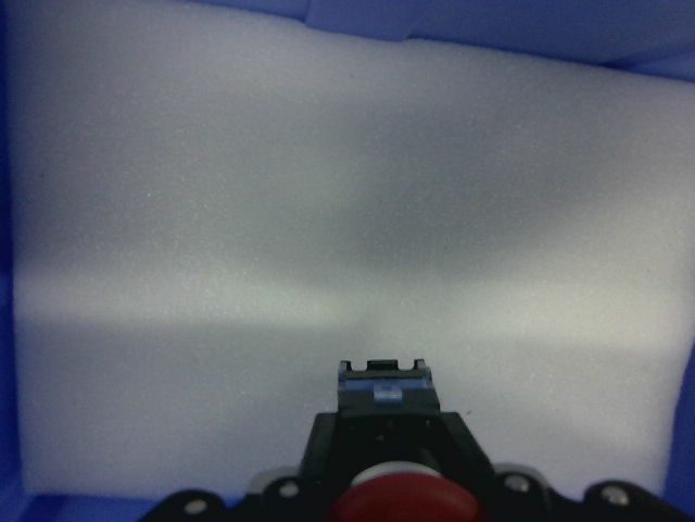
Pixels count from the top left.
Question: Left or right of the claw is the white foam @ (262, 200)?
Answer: left

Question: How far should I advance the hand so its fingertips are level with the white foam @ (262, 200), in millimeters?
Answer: ~23 millimeters

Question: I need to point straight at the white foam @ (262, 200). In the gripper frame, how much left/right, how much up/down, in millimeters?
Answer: left: 42 millimeters, up: 76 millimeters

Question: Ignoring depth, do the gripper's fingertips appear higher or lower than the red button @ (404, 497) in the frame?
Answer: higher

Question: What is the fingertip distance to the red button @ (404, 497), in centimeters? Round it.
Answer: ~6 centimeters

